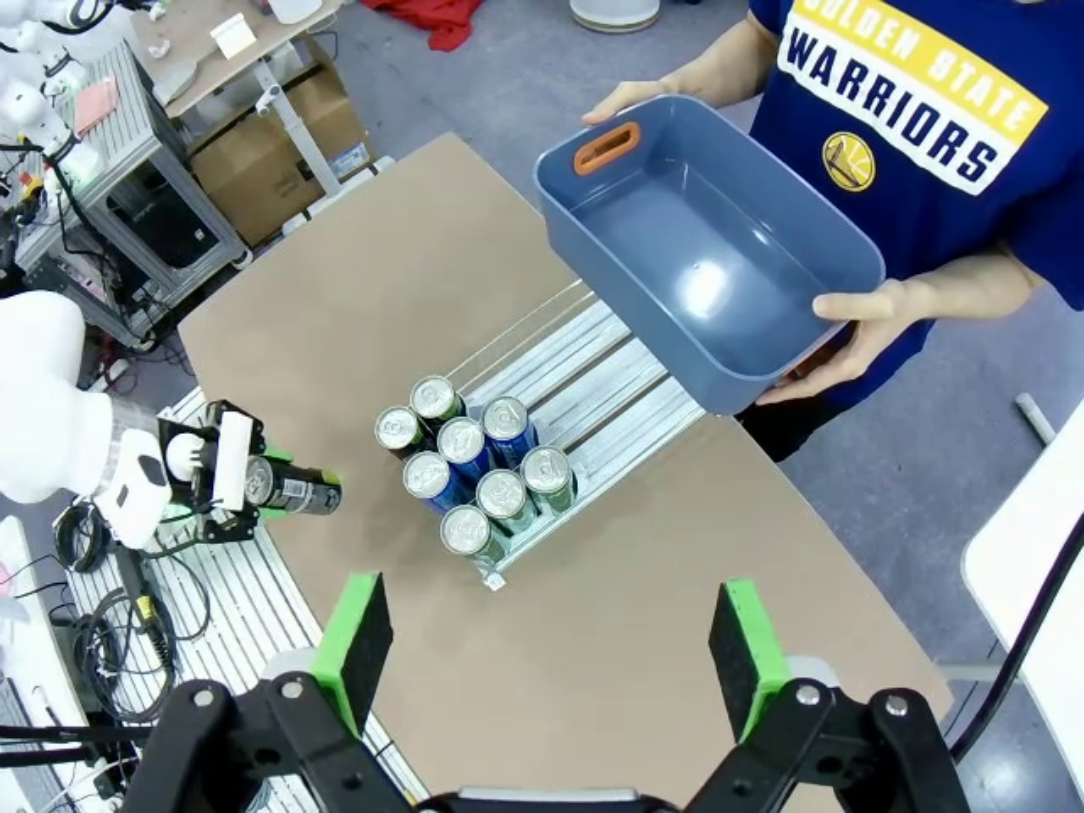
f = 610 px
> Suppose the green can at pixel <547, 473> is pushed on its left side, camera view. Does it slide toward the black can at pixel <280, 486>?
no
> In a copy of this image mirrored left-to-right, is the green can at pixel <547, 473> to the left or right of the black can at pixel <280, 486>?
left
